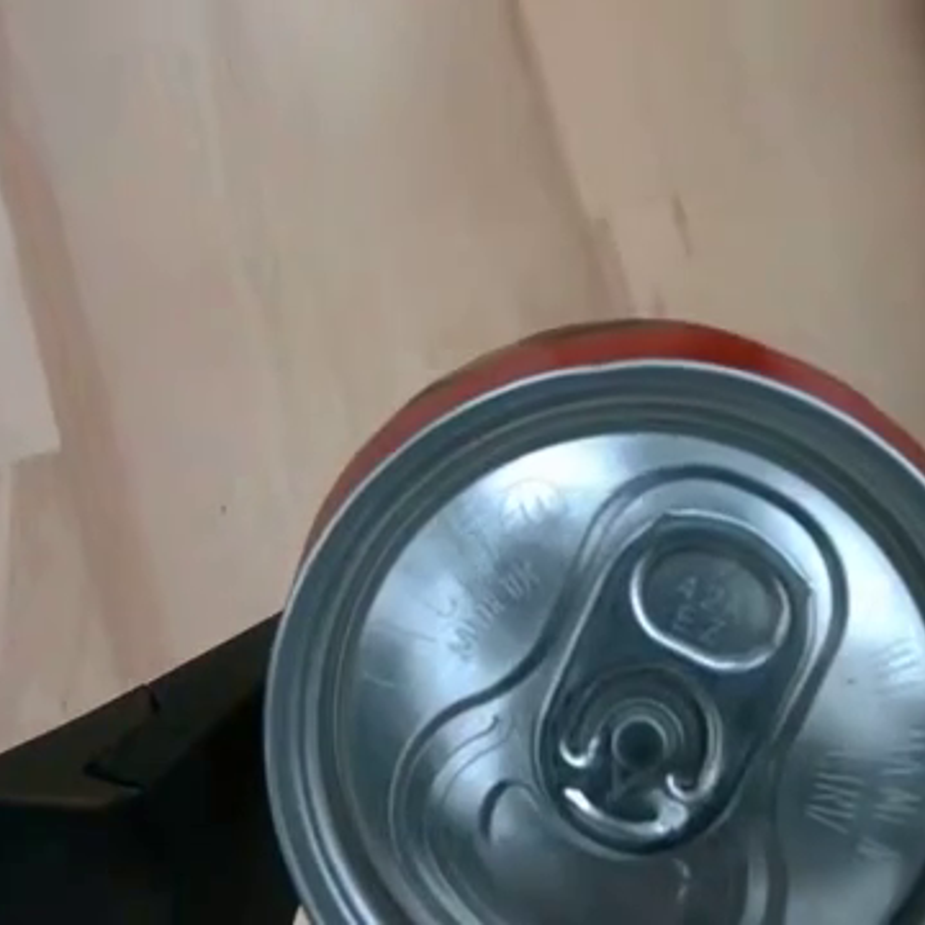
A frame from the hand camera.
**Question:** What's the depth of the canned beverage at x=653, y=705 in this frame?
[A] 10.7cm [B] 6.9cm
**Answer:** B

